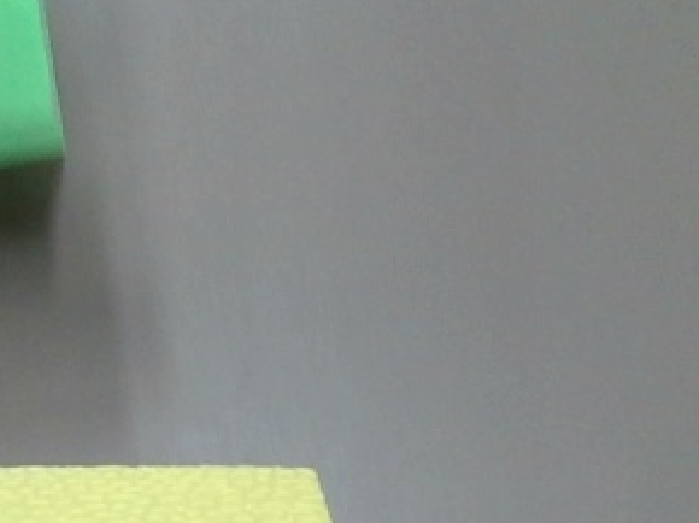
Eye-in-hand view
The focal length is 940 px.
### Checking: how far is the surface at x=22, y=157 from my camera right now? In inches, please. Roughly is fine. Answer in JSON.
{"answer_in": 12}

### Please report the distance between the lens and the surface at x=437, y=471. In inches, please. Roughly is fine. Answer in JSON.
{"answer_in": 14}

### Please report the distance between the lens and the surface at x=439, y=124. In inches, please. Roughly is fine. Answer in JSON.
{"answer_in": 14}

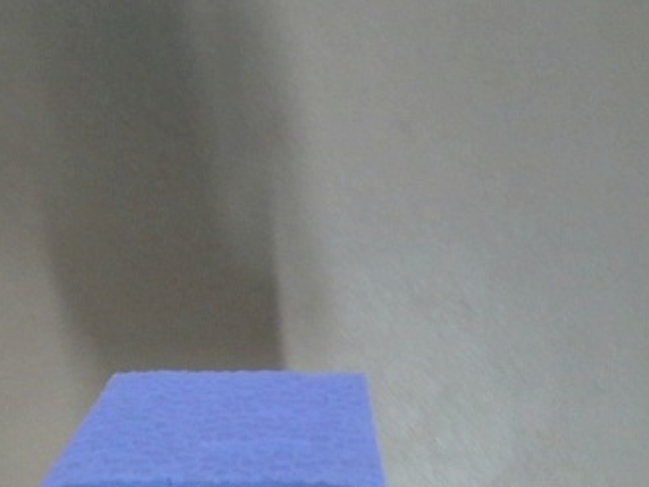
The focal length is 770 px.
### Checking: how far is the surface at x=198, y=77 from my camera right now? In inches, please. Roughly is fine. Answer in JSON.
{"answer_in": 10}

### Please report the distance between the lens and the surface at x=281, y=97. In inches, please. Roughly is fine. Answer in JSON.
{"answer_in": 10}

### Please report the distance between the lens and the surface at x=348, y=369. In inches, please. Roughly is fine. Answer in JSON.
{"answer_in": 10}

